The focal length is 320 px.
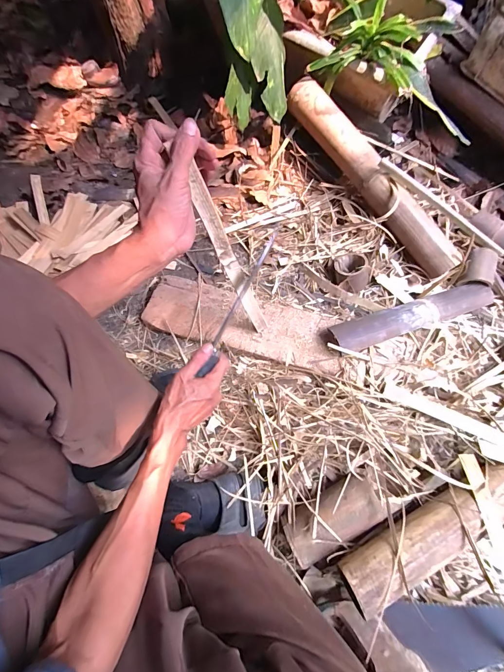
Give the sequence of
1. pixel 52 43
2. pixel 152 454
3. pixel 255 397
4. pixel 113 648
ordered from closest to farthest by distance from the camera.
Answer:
pixel 113 648
pixel 152 454
pixel 255 397
pixel 52 43

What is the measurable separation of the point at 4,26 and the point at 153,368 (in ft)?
5.521

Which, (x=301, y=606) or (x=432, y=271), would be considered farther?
(x=432, y=271)

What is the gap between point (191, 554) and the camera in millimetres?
414

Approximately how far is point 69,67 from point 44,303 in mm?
1351

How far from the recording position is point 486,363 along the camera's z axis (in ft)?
2.091

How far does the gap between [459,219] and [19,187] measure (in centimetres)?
113.7

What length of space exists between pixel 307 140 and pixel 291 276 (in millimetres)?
369

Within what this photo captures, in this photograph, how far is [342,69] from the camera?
2.376ft

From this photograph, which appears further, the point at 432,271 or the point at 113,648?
the point at 432,271

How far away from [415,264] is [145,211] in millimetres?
622

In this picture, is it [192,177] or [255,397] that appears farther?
[255,397]

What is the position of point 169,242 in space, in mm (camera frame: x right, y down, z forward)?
(-85, -97, 328)

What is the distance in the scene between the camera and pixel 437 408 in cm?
56.8

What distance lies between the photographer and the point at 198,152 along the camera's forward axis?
335 mm

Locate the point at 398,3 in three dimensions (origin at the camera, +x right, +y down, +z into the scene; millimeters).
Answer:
(328, -743, 707)

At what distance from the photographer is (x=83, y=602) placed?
0.305 m

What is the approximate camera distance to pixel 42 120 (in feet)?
3.342

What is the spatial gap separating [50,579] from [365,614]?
0.409m

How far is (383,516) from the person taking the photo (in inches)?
20.72

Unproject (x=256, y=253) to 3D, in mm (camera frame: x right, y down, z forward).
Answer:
(11, -201, 768)

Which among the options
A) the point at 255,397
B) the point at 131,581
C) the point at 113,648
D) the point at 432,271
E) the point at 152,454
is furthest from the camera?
the point at 432,271

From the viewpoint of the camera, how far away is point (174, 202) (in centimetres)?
31.5
